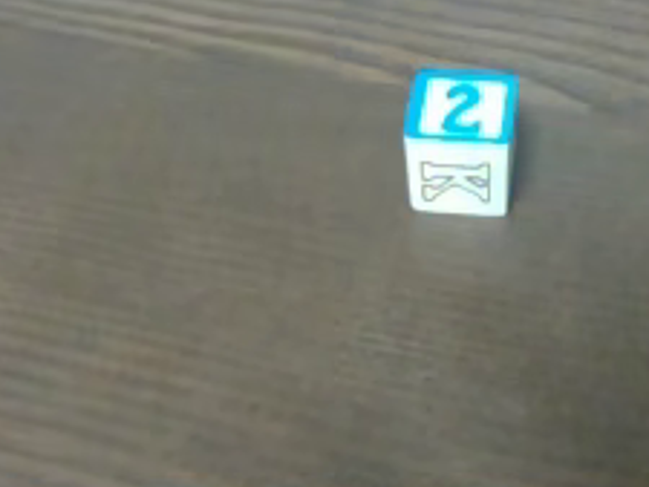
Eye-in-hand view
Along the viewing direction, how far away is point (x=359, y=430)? 23.7 cm
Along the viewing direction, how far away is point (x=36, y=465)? 24.5 cm
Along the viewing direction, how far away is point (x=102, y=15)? 35.9 cm
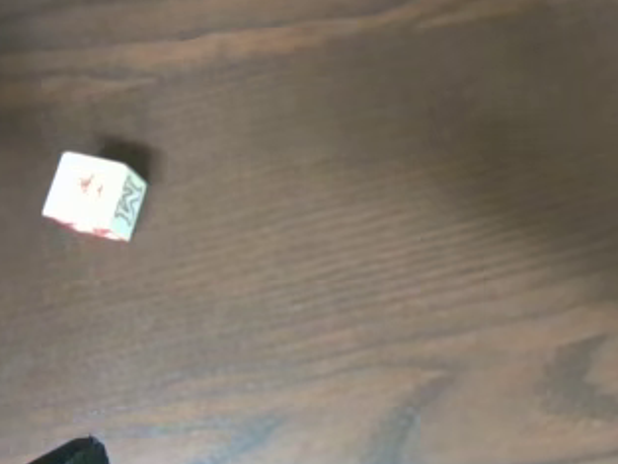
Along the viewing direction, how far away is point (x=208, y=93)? 34.4 cm
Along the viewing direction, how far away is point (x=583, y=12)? 33.7 cm
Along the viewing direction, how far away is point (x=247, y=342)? 31.2 cm
